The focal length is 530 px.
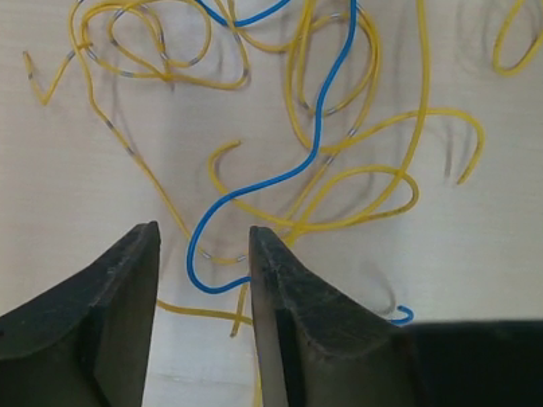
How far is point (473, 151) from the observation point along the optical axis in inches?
7.65

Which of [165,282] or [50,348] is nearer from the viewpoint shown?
[50,348]

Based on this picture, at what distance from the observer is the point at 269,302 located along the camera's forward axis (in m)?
0.09

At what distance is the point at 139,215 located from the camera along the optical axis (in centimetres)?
19.5

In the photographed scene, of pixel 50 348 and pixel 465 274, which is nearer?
pixel 50 348

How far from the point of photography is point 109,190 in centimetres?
19.3

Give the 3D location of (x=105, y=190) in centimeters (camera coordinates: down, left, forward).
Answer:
(-0.5, 6.3, 19.3)

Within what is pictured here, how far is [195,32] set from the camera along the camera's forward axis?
18.6 cm

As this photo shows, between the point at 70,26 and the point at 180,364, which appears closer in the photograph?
the point at 70,26

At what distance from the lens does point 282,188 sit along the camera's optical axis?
0.20m

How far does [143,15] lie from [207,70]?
3.1 centimetres

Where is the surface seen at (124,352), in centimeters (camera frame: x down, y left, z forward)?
(2.7, 2.7, 9.5)

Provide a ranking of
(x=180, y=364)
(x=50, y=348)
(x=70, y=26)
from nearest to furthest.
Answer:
(x=50, y=348) → (x=70, y=26) → (x=180, y=364)

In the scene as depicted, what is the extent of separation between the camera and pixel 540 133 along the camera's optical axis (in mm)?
195

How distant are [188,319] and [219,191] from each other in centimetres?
5.1

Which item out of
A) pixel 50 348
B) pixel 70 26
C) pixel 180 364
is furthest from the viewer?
pixel 180 364

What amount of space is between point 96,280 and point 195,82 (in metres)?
0.11

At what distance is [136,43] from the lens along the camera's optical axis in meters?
0.19

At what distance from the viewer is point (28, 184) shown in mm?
192

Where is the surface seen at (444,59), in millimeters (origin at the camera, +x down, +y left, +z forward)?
(-51, -61, 190)

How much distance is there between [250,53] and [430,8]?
0.214ft

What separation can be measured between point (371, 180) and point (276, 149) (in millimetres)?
36

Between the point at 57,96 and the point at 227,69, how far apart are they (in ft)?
0.21
